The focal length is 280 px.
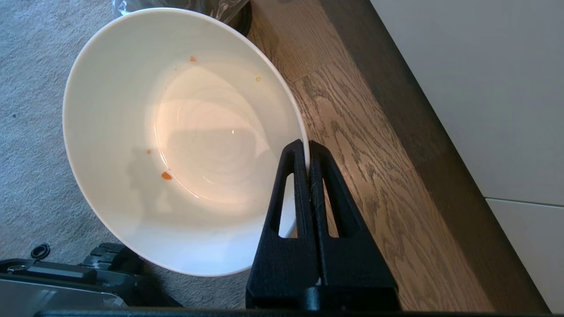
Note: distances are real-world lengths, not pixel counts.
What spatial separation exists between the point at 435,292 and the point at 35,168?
3.162 feet

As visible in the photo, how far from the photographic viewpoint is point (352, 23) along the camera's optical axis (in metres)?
0.672

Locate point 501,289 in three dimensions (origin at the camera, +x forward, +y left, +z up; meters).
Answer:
(0.652, -0.510, -0.297)

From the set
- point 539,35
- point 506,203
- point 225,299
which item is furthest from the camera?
point 225,299

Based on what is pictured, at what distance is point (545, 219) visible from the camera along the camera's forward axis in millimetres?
429

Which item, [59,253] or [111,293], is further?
[59,253]

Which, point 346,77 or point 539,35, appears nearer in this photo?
point 539,35

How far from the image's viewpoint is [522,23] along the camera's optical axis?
12.42 inches

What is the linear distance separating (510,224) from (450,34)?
35.8 cm

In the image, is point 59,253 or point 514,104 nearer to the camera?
point 514,104

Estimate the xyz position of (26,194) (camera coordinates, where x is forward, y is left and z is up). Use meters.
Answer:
(0.643, 0.579, -0.076)

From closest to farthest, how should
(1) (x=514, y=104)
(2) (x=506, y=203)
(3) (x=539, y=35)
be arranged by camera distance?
(3) (x=539, y=35)
(1) (x=514, y=104)
(2) (x=506, y=203)

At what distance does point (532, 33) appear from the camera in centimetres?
31.1

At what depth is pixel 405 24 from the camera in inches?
19.69

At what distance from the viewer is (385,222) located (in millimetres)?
654

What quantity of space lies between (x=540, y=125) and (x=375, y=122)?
1.071 ft

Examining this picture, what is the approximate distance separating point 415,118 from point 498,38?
318 mm

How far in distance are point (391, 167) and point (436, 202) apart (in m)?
0.133

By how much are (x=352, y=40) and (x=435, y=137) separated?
0.300 m

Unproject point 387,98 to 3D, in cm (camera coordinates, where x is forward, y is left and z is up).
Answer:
(66.2, -24.9, 14.7)

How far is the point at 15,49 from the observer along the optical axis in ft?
2.174

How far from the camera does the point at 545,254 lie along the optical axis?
46.6cm

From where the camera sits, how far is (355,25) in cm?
67.1
